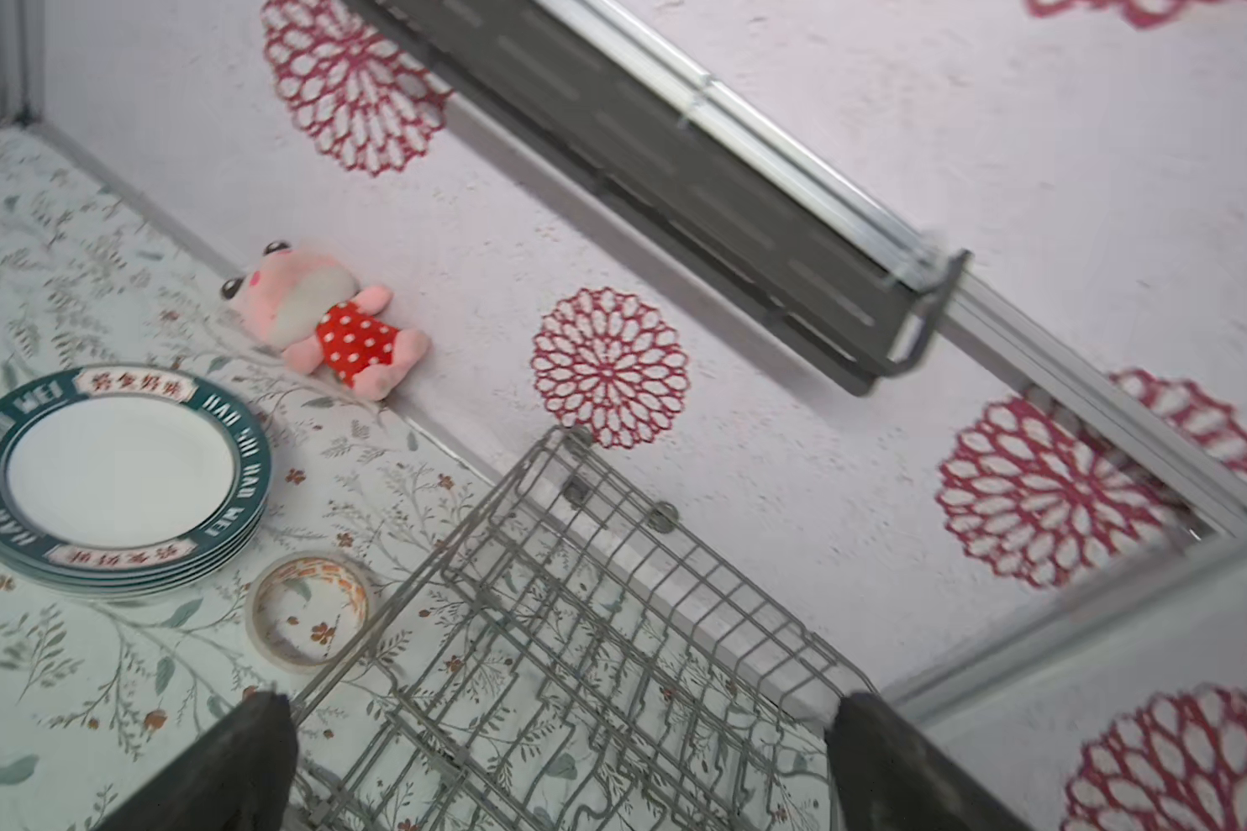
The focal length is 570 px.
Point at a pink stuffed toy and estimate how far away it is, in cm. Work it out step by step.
Pixel: (305, 309)
Edges: (287, 363), (356, 282)
Size in the image = √((356 − 287)² + (363 − 282)²) = 106 px
Actual size ≈ 10.9 cm
Distance from the camera = focal length × actual size ÷ size in the image = 570 × 10.9 ÷ 106 = 58.6 cm
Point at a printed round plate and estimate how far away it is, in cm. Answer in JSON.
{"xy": [143, 467], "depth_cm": 43.3}
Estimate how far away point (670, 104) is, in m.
0.427
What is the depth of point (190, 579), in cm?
39.8
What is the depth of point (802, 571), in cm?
60.5
